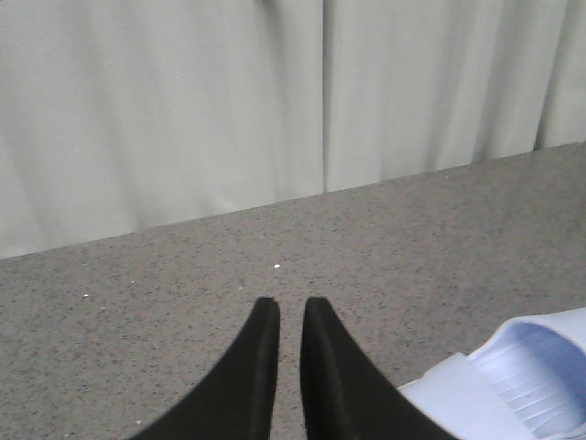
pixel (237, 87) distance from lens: 51.7 centimetres
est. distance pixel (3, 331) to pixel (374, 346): 35.3 centimetres
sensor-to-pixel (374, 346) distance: 42.8 centimetres
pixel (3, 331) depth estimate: 43.4 centimetres
